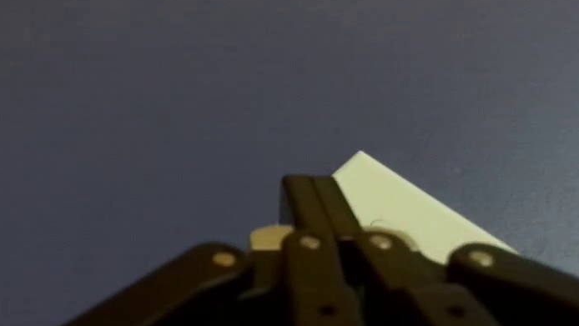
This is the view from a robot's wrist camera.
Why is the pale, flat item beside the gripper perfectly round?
It isn't round; the pale item has straight edges that meet at a pointed corner.
If I'm looking through this camera, how far away is the spot near (405, 202)? Reply in plain English.
It's 10.2 in away.
Distance of the point at (100, 220) from the lens? Reply in plain English.
Looks like 10.7 in.
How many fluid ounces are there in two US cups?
There are 16 US fluid ounces in two US cups.
how far apart the point at (91, 199) and the spot near (405, 202)
Reply in plain English.
That's roughly 5.6 in.
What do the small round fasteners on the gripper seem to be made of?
Metal
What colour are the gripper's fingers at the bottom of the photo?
The gripper's fingers are black.
